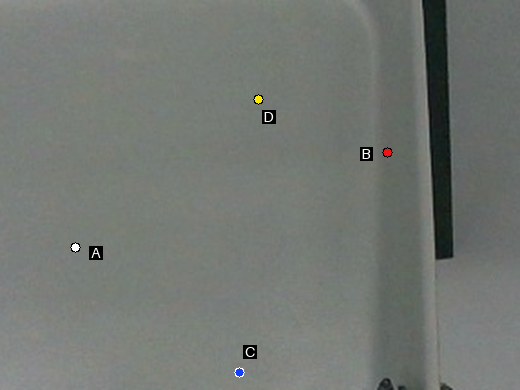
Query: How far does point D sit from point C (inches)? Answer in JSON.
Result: {"value_in": 2.2}
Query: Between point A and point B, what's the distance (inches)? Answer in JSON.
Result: {"value_in": 2.2}
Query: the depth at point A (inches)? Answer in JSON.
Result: {"value_in": 5.1}
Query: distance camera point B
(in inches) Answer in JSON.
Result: {"value_in": 4.9}
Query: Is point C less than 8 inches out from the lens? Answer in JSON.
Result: {"value": true}
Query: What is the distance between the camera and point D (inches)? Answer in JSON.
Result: {"value_in": 5.6}
